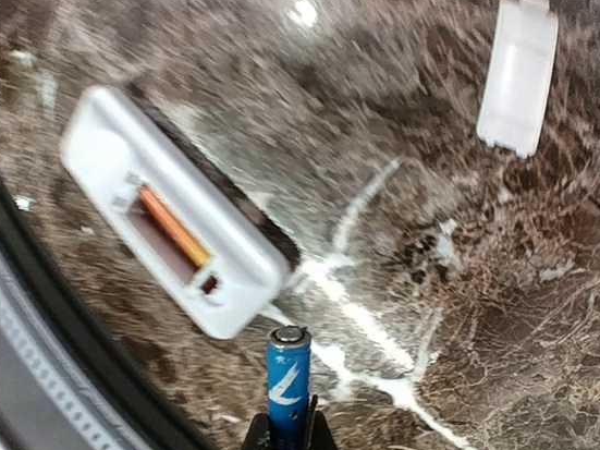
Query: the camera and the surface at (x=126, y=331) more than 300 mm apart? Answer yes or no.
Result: no
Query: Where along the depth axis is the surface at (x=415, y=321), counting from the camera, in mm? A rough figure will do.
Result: 144 mm
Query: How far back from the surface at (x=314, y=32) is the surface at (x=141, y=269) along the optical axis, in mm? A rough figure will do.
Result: 46 mm
